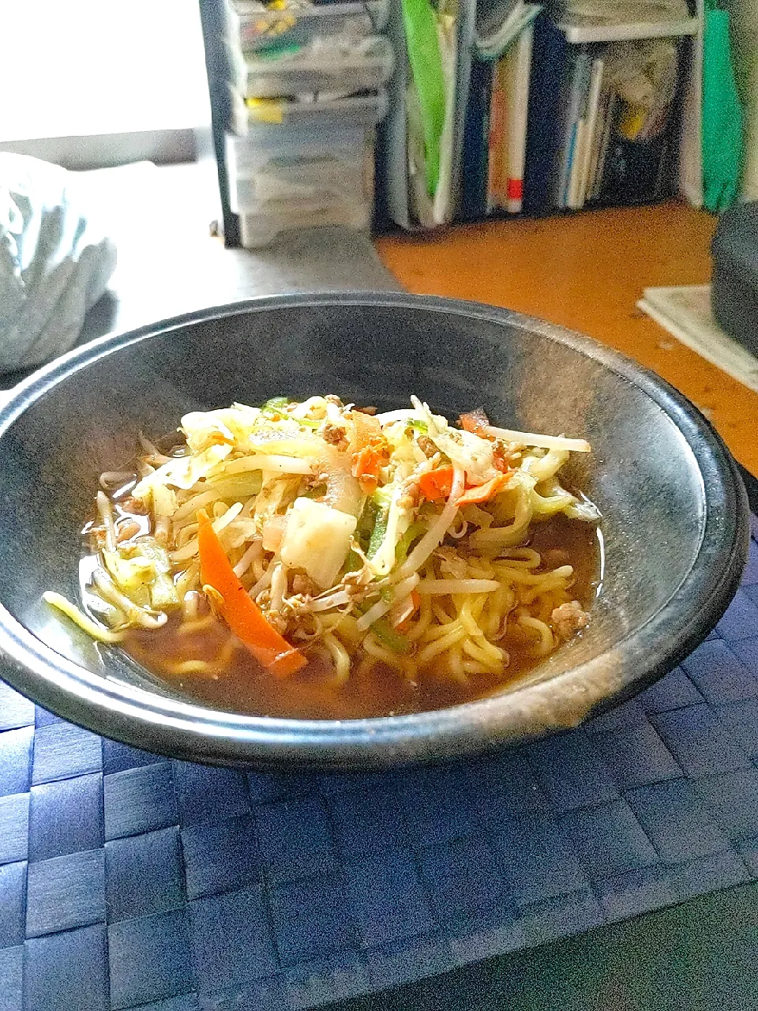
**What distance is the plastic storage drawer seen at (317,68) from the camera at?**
Depth: 1.67 metres.

